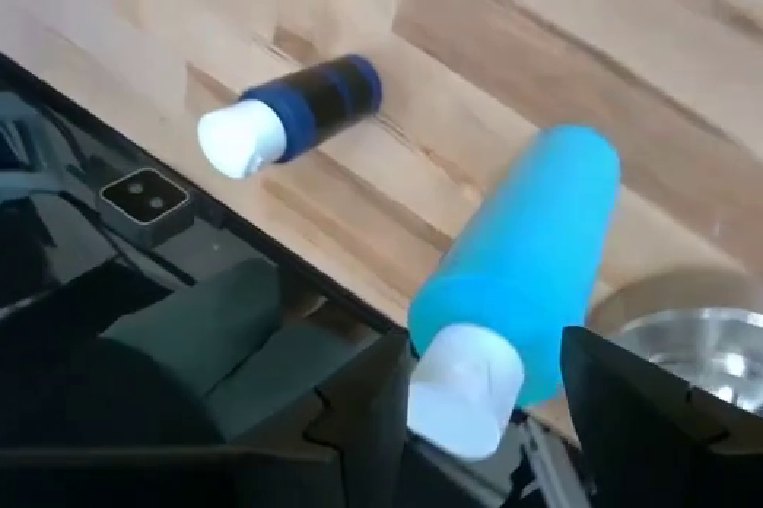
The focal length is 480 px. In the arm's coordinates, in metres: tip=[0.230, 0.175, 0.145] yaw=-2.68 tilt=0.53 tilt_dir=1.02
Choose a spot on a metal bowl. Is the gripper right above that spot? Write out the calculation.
Metal bowl: pixel (724, 367)
Going straight down, the gripper lands at: (558, 232)
Offset right in the image ≈ 0.074 m
Offset up in the image ≈ -0.086 m
Image right, in the arm's axes = (cos(yaw), sin(yaw)) = (cos(-2.68), sin(-2.68)) = (-0.895, -0.445)
Image up, in the arm's axes = (-sin(yaw), cos(yaw)) = (0.445, -0.895)
Move = offset right × image right + offset up × image up = 0.074 × (-0.895, -0.445) + (-0.086) × (0.445, -0.895) = (-0.104, 0.044) m
Goal = tip + move = (0.230, 0.175) + (-0.104, 0.044) = (0.126, 0.219) m
Length of the move = √((-0.104)² + 0.044²) = 0.113 m
Lined up (within 0.02 m)? 0.113 ≥ 0.02, so no
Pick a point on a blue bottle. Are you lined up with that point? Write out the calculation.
Blue bottle: pixel (286, 113)
Going straight down, the gripper lands at: (558, 232)
Offset right in the image ≈ -0.120 m
Offset up in the image ≈ 0.015 m
Image right, in the arm's axes = (cos(yaw), sin(yaw)) = (cos(-2.68), sin(-2.68)) = (-0.895, -0.445)
Image up, in the arm's axes = (-sin(yaw), cos(yaw)) = (0.445, -0.895)
Move = offset right × image right + offset up × image up = -0.120 × (-0.895, -0.445) + 0.015 × (0.445, -0.895) = (0.114, 0.040) m
Goal = tip + move = (0.230, 0.175) + (0.114, 0.040) = (0.344, 0.215) m
Length of the move = √(0.114² + 0.040²) = 0.121 m
Lined up (within 0.02 m)? 0.121 ≥ 0.02, so no
